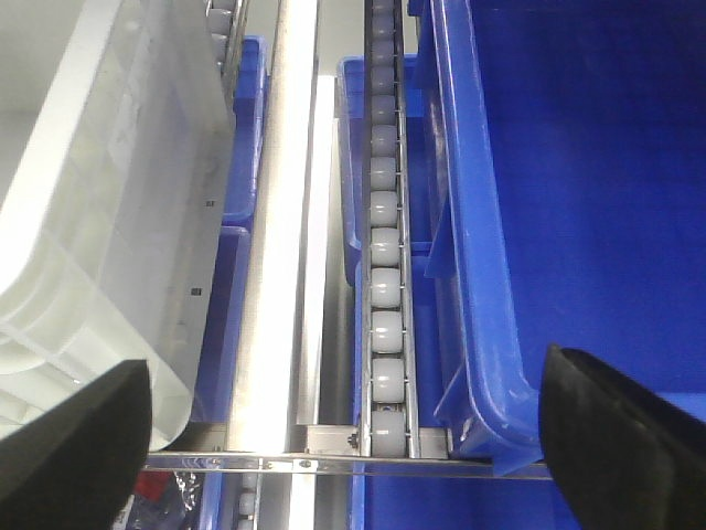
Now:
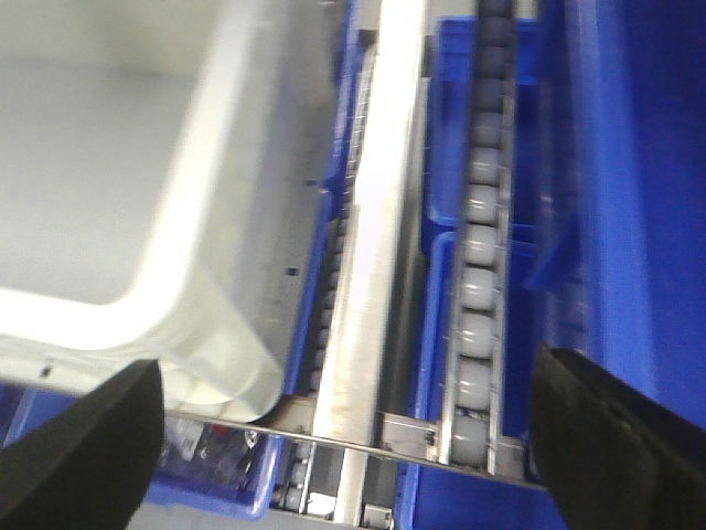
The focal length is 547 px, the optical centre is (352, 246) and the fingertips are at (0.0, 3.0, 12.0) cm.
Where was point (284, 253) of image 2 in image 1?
[185, 274]
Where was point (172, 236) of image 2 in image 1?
[23, 213]
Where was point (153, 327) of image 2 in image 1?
[3, 300]
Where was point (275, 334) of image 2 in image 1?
[182, 357]
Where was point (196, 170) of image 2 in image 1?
[49, 150]
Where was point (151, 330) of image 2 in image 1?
[1, 304]
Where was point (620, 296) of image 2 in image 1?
[479, 251]
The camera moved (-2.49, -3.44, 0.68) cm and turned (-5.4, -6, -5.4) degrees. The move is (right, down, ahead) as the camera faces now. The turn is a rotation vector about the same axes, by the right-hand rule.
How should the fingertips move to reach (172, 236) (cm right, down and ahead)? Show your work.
Match in image 1: (23, 213)
Lens distortion: small
Without the rotation = (23, 213) rotated by (5.4, 6, 5.4) degrees = (100, 137)
Shift in y = 137 - 236 = -99 px
Pixels from centre = 137 - 246 = -109 px
Depth = (focal length * move down - pixels from centre * move ahead) / shift = (547 * (-3.44) - (-109) * 0.68) / (-99) = (-1881.68 - (-74.12)) / (-99) = -1807.56 / (-99) = 18.3 cm
Right of the camera = (x - centre x) * depth / focal length = (172 - 352) * 18.3 / 547 = -6.0 cm
Down from the camera = (y - centre y) * depth / focal length = (236 - 246) * 18.3 / 547 = -0.3 cm
Offset = (right, down, depth) - fingertips = (-6.0, -0.3, 18.3) - (0.0, 3.0, 12.0) = (-6.0, -3.3, 6.3) cm
Between the fingers? no
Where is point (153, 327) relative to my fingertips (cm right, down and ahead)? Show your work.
Match in image 1: (3, 300)
Lens distortion: small
Without the rotation = (3, 300) rotated by (5.4, 6, 5.4) degrees = (78, 218)
Shift in y = 218 - 327 = -109 px
Pixels from centre = 218 - 246 = -28 px
Depth = (focal length * move down - pixels from centre * move ahead) / shift = (547 * (-3.44) - (-28) * 0.68) / (-109) = (-1881.68 - (-19.04)) / (-109) = -1862.64 / (-109) = 17.1 cm
Right of the camera = (x - centre x) * depth / focal length = (153 - 352) * 17.1 / 547 = -6.2 cm
Down from the camera = (y - centre y) * depth / focal length = (327 - 246) * 17.1 / 547 = 2.5 cm
Offset = (right, down, depth) - fingertips = (-6.2, 2.5, 17.1) - (0.0, 3.0, 12.0) = (-6.2, -0.5, 5.1) cm
Between the fingers? no
